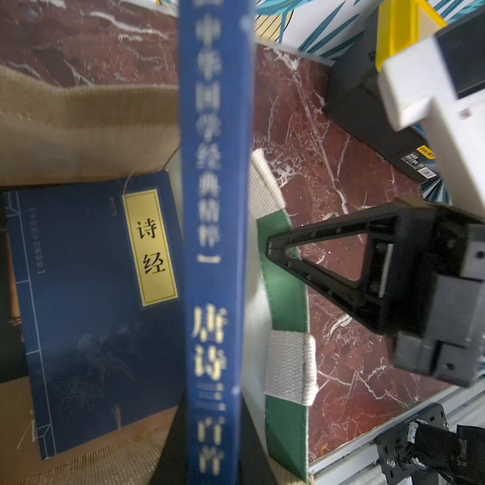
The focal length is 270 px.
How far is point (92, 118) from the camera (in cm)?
15.6
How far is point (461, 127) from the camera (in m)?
0.119
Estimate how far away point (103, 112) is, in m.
0.156
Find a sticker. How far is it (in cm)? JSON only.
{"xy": [154, 268], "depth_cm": 23.3}
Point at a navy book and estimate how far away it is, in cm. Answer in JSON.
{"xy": [95, 236], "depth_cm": 22.5}
